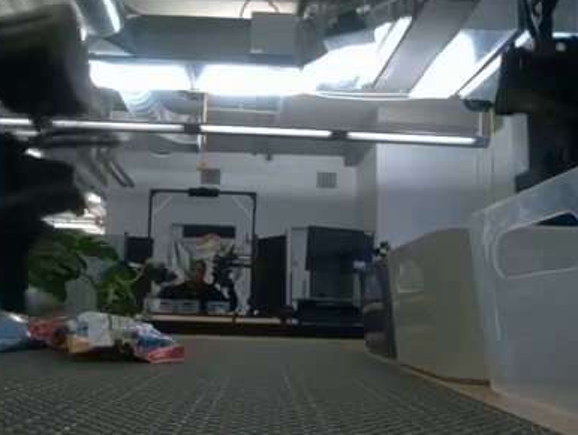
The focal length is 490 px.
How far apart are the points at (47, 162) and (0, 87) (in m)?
0.077
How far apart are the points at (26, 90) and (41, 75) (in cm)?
1.7
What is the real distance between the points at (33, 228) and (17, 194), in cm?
6.5
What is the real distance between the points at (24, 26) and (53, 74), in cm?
4.1
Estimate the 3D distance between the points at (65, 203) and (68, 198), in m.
0.004
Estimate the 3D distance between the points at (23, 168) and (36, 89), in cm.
6.8
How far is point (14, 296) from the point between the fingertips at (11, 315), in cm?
2.3
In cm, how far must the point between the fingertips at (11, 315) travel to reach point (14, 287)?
3.0
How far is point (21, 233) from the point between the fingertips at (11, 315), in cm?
7.8
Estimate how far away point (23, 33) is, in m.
0.337
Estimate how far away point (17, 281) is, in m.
0.388
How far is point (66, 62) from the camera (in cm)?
33.6
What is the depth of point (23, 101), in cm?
35.4
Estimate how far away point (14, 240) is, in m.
0.384
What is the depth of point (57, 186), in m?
0.335
